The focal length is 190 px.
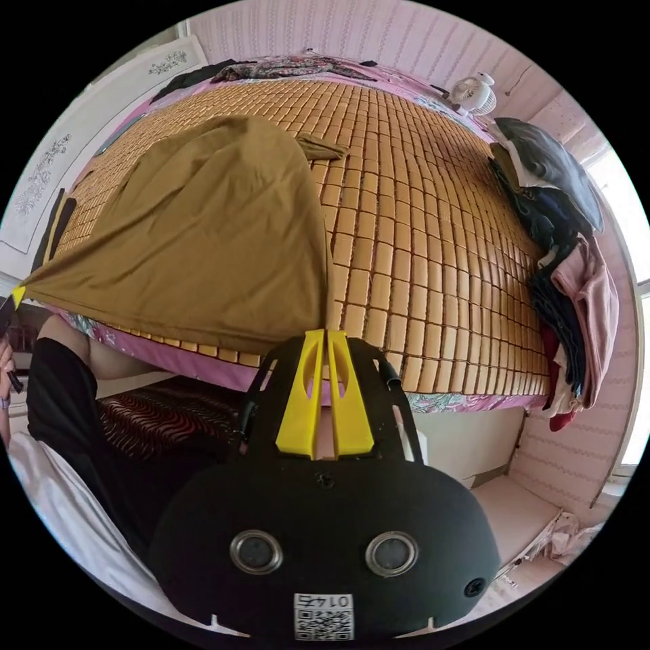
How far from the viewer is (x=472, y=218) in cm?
22.1

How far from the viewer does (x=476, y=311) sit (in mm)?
204

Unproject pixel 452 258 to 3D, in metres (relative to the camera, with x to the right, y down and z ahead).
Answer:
(0.166, -0.096, 0.206)

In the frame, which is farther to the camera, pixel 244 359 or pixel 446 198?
pixel 446 198

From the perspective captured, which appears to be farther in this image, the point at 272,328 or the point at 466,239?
the point at 466,239

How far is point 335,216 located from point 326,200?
28 mm

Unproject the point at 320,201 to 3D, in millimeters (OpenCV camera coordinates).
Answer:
(-6, -157, 197)

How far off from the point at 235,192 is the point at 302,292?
0.159 metres

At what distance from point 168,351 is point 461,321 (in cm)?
35.9

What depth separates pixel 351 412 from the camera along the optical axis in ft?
0.228

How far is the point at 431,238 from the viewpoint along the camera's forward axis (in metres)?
0.206

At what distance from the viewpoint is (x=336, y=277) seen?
0.617 ft

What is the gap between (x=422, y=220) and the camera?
8.17 inches

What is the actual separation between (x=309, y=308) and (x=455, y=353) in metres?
0.178

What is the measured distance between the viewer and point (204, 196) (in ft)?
0.582

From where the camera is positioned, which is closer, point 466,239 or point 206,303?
point 206,303

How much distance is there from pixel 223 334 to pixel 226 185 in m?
0.190

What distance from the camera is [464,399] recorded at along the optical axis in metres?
0.211

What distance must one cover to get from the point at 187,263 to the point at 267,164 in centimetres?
15.9

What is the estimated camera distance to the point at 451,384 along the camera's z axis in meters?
0.193

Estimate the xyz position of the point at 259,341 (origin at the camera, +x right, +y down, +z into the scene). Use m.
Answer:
(-0.063, 0.009, 0.174)
